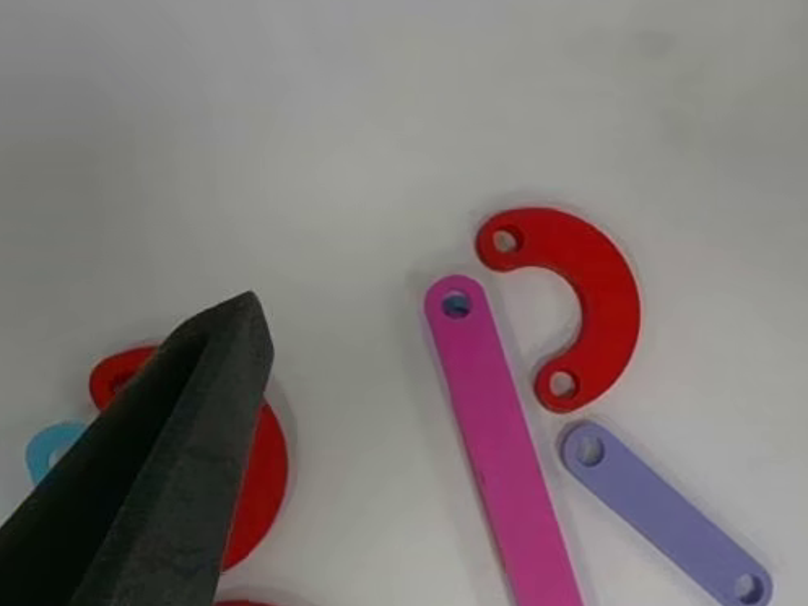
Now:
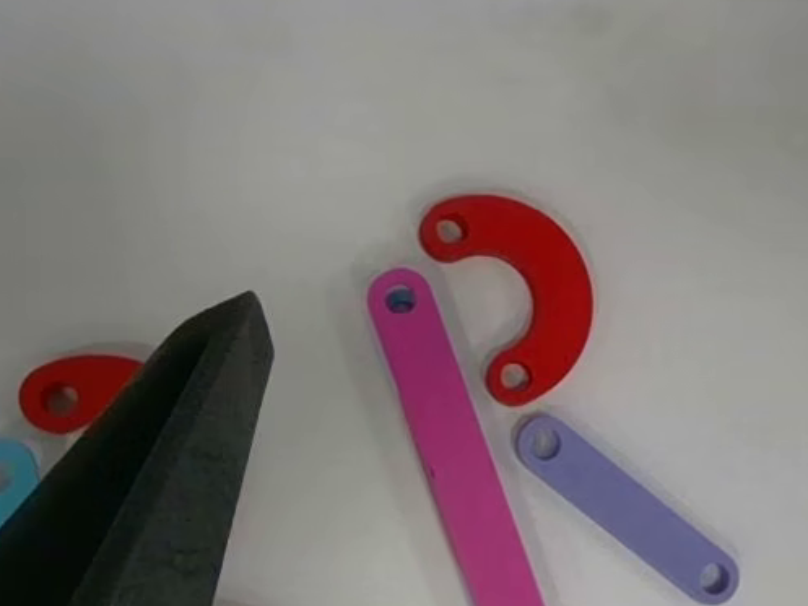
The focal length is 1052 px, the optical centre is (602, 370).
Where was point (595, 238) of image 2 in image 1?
[645, 253]
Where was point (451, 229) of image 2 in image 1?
[506, 240]
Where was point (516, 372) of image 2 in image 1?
[563, 380]
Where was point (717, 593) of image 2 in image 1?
[751, 604]
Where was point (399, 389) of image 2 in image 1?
[451, 391]
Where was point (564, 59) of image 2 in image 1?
[620, 80]
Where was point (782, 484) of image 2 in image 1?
out of view
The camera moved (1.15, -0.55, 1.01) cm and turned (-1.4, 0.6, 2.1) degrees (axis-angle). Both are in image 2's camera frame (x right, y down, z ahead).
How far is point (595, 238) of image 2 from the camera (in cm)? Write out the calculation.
In image 1: (645, 253)
Lens distortion: small
Corrected for the turn = (645, 253) rotated by (1.4, -0.6, -2.1) degrees = (629, 226)
Shift in x = 629 - 595 = 34 px
Pixels from centre = 629 - 602 = 27 px
Depth = (focal length * move right - pixels from centre * move ahead) / shift = (1052 * 1.15 - 27 * 1.01) / 34 = (1209.8 - 27.27) / 34 = 1182.53 / 34 = 34.8 cm
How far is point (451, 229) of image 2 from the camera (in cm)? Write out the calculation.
In image 1: (506, 240)
Lens distortion: small
Corrected for the turn = (506, 240) rotated by (1.4, -0.6, -2.1) degrees = (489, 218)
Shift in x = 489 - 451 = 38 px
Pixels from centre = 489 - 602 = -113 px
Depth = (focal length * move right - pixels from centre * move ahead) / shift = (1052 * 1.15 - (-113) * 1.01) / 38 = (1209.8 - (-114.13)) / 38 = 1323.93 / 38 = 34.8 cm
